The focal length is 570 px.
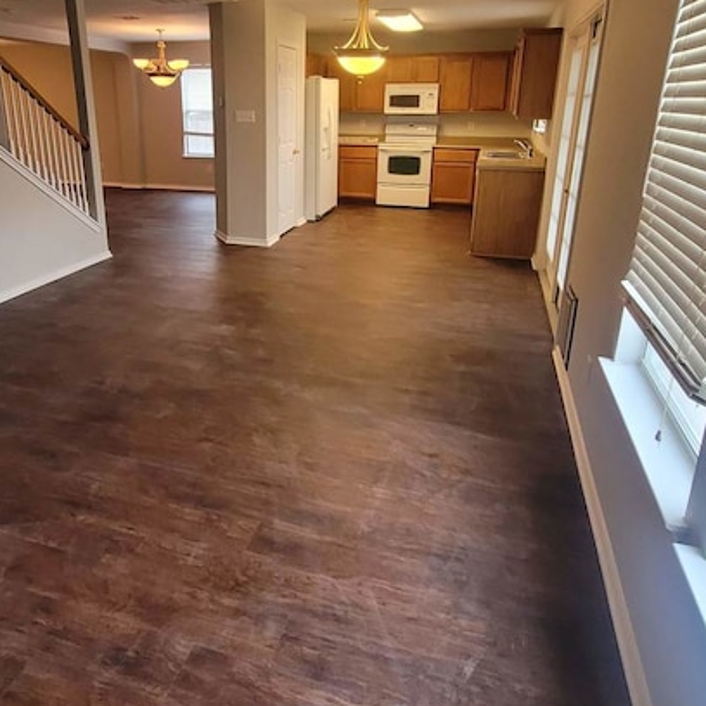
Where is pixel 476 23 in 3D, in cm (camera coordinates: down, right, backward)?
(-431, 159, -722)

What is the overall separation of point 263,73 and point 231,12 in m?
0.69

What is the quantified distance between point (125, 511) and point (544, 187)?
4902mm

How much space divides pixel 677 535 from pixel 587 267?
71.4 inches

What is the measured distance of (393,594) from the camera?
6.53ft

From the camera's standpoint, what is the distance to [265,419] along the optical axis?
292 centimetres

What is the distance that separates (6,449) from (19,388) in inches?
24.7

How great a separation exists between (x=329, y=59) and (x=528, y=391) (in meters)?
6.64

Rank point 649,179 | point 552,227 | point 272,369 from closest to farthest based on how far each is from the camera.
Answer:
1. point 649,179
2. point 272,369
3. point 552,227

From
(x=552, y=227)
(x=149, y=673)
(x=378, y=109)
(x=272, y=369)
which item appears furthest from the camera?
(x=378, y=109)

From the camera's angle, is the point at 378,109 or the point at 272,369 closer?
the point at 272,369

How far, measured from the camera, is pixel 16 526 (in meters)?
2.09

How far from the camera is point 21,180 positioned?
13.9 feet

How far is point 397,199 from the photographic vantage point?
334 inches

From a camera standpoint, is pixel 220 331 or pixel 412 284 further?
pixel 412 284

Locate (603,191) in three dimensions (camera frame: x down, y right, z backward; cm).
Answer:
(-80, 118, -285)

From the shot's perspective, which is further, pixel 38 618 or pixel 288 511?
pixel 288 511

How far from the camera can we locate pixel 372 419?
9.82 feet

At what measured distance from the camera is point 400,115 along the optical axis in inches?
331

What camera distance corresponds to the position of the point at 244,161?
5.77 meters

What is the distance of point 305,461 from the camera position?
2626 millimetres

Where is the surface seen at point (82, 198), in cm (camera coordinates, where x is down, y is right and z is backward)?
(-151, -264, -511)

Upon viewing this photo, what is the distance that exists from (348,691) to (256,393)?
1718mm
